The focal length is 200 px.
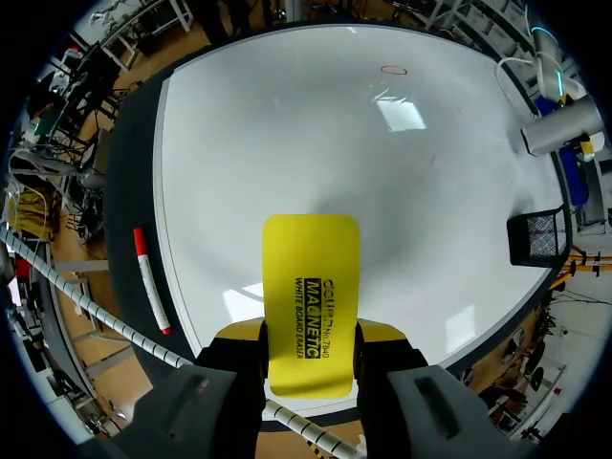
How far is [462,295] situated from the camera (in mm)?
191

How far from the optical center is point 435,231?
0.195m

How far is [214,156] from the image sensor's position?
0.201 m

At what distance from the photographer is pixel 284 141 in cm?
20.2

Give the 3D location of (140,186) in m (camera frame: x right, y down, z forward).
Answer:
(-0.242, -0.067, 0.204)

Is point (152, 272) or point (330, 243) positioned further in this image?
point (152, 272)

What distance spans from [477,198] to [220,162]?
1.066ft

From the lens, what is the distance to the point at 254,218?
0.197 m

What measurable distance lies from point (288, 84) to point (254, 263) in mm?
223

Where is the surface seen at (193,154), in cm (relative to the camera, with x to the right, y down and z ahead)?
(-14.3, -9.7, 20.2)

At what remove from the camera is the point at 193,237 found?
0.645 feet

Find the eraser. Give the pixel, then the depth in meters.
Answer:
(311,296), 0.092 meters

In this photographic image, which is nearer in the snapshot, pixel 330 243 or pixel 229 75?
pixel 330 243

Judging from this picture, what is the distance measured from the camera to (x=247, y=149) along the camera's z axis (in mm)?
201

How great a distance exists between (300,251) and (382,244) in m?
0.127

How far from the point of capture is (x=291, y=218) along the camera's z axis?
0.313 ft

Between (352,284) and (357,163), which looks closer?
(352,284)

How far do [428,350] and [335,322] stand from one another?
195 mm
